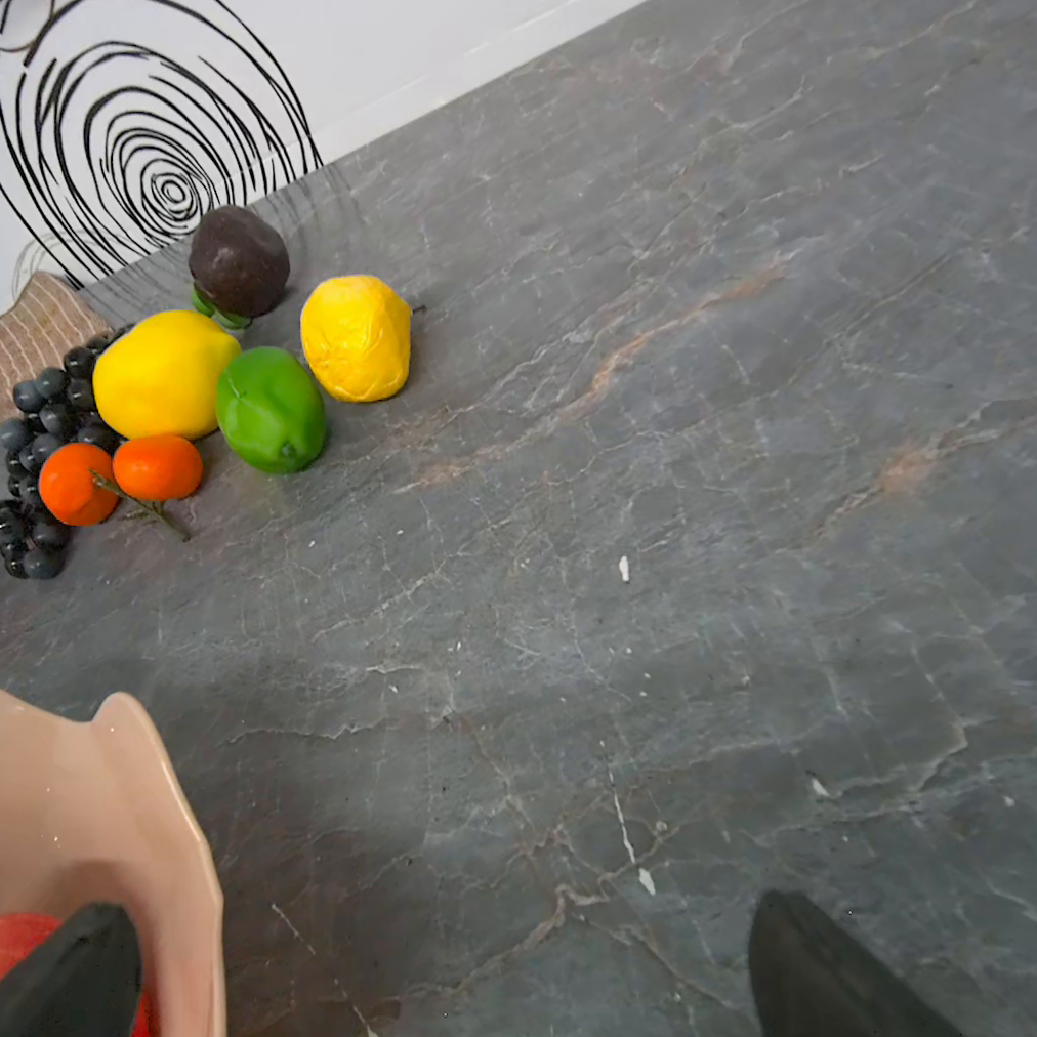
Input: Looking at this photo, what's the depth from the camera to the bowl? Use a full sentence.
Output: From the viewpoint of this photo, the bowl is 0.251 m away.
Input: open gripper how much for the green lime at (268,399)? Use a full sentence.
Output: A gripper closing on the green lime at (268,399) needs an opening of about 0.049 m.
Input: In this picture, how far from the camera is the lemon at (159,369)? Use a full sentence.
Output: As far as I can tell, the lemon at (159,369) is 0.360 m from the camera.
